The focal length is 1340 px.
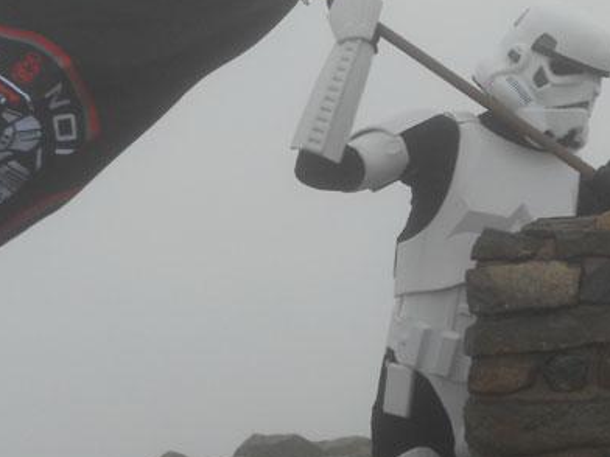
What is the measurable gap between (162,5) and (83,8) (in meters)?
0.31

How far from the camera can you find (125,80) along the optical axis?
215 inches

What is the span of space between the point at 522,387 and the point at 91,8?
2.63m

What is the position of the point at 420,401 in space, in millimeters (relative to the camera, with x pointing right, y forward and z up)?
(413, 4767, -618)

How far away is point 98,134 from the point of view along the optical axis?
17.8 ft

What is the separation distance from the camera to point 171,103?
216 inches

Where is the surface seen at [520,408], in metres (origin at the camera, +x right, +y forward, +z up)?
(0.61, 3.78, -0.51)

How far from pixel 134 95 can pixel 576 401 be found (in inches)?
97.5

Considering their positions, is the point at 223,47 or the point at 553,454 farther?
the point at 223,47

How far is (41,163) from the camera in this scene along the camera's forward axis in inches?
212

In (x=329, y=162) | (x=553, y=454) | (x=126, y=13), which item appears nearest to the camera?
(x=553, y=454)

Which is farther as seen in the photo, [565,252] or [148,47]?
[148,47]

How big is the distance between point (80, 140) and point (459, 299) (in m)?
1.66

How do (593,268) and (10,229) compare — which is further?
(10,229)

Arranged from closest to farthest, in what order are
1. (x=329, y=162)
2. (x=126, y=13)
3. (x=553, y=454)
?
(x=553, y=454) → (x=329, y=162) → (x=126, y=13)

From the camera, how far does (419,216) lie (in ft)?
16.3

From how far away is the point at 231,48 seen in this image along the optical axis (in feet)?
18.0

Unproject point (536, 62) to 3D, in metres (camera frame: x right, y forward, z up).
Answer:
(0.87, 5.00, 0.63)

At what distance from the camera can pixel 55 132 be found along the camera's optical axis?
17.7 feet

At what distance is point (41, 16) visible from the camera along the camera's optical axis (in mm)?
5496

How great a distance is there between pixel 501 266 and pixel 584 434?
0.57m

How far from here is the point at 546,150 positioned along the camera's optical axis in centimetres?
495

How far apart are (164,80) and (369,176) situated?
1114 millimetres
